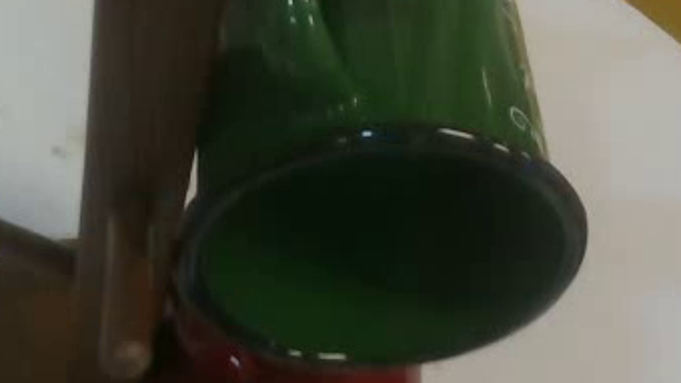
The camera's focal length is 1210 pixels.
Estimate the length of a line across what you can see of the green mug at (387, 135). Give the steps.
True span: about 7.2 cm
Endpoints: (209, 101), (555, 168)
Span in the image = sqrt((555 - 209)^2 + (168 - 101)^2) = 352 px
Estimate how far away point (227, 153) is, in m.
0.243
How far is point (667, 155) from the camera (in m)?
0.611
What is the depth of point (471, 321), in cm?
29.6
